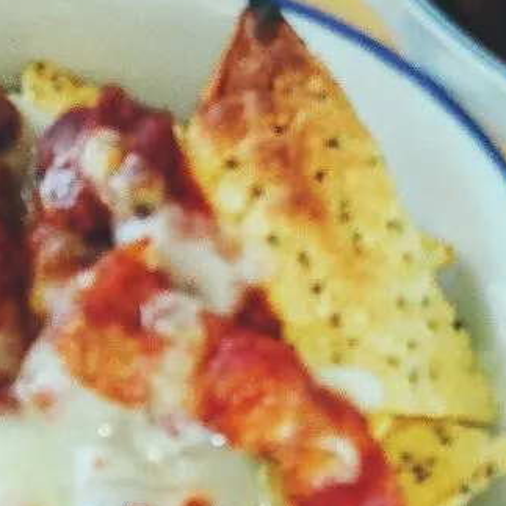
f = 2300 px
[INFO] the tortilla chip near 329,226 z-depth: 24.1 centimetres
